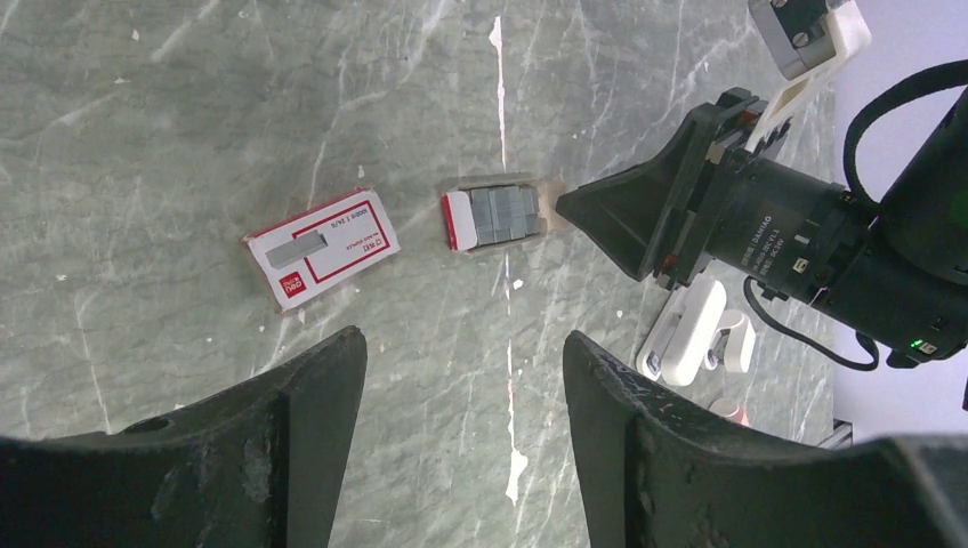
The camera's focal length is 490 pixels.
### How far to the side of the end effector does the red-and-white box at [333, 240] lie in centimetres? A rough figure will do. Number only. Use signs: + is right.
-7

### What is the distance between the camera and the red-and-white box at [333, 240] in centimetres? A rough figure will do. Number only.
24

